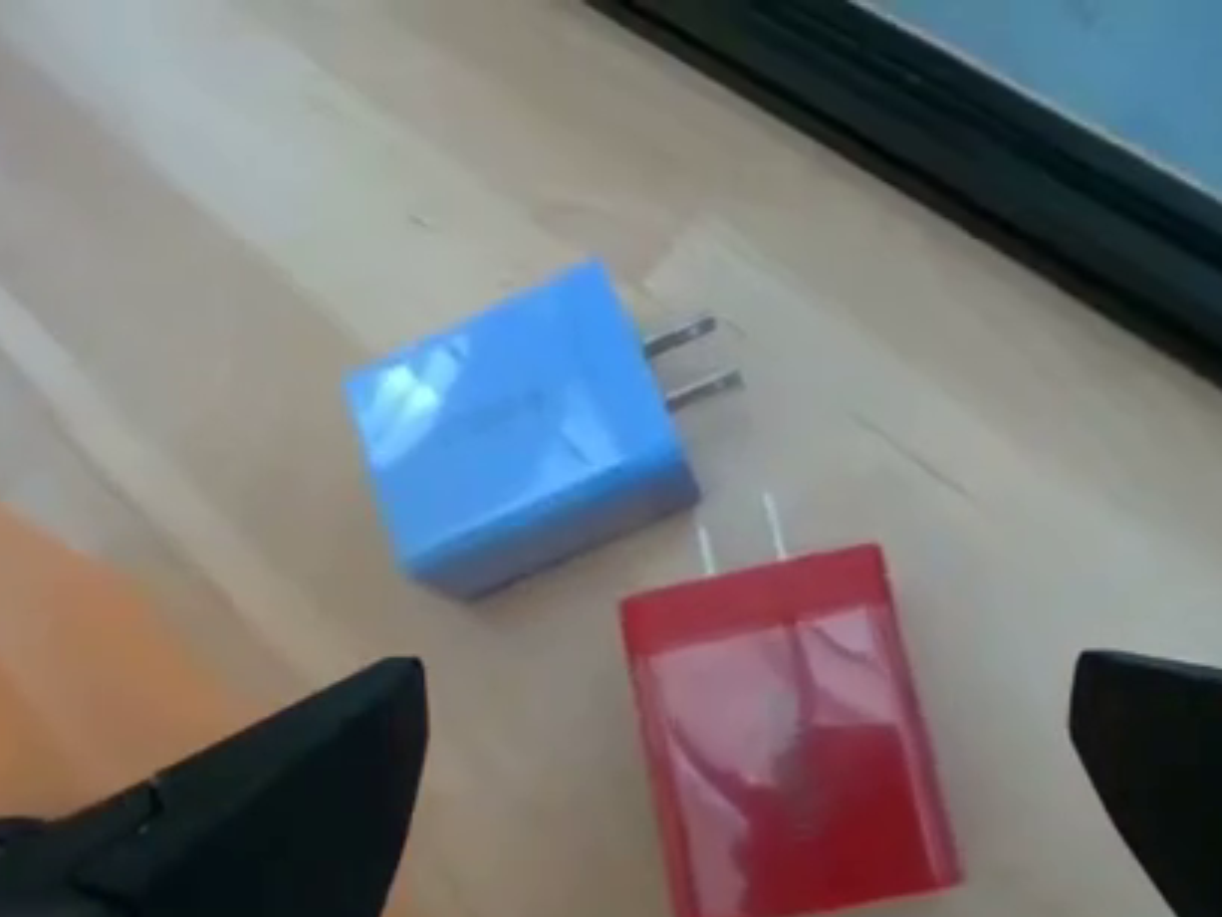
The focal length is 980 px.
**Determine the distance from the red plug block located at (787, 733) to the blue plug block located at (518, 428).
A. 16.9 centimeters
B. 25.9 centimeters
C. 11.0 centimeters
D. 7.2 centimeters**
D

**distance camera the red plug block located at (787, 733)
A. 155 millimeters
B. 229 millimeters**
A

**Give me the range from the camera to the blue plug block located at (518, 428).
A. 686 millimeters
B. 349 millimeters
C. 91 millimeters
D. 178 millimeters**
D

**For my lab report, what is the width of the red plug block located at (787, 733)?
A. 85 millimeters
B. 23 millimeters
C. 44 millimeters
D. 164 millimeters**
C

